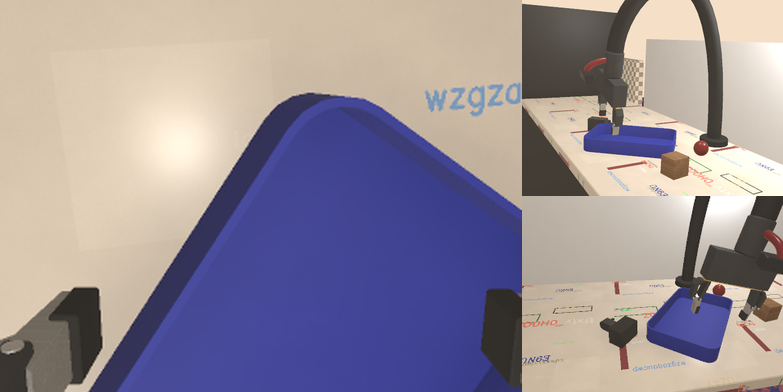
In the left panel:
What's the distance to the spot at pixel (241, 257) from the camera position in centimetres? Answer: 21.8 cm
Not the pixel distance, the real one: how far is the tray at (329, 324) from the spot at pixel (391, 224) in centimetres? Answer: 5.4 cm
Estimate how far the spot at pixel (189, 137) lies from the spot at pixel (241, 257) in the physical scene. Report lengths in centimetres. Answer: 5.6 cm
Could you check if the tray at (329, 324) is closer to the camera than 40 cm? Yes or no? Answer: yes
